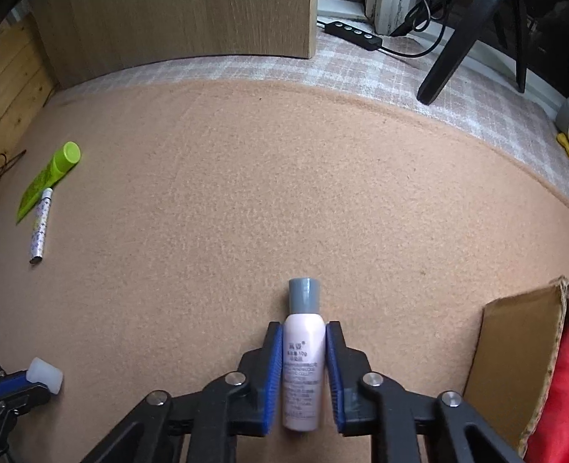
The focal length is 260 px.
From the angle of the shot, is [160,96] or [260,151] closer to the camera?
[260,151]

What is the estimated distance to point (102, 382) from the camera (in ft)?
0.38

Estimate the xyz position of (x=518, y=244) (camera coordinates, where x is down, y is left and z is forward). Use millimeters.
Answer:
(3, -152, 117)

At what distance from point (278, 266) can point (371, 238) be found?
0.05 metres

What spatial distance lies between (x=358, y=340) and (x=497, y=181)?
0.487ft

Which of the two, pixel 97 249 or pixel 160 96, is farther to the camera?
pixel 160 96

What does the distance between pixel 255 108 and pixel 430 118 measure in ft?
0.43

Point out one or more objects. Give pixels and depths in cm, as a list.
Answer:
- tan blanket [302,182]: 14.8 cm
- cardboard box [507,362]: 6.7 cm

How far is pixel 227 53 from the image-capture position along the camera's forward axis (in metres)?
0.22

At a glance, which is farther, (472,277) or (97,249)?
(97,249)

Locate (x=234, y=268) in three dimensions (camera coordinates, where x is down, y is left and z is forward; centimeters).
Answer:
(1.9, 2.7, 13.4)

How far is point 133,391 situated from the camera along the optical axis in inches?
4.47

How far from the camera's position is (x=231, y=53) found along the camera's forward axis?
0.716 ft

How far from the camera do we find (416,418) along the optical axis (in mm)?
54

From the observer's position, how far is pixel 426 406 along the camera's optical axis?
0.06 metres

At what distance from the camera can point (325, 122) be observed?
16.5cm

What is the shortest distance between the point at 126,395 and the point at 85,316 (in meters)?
0.06

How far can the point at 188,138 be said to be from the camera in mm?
176
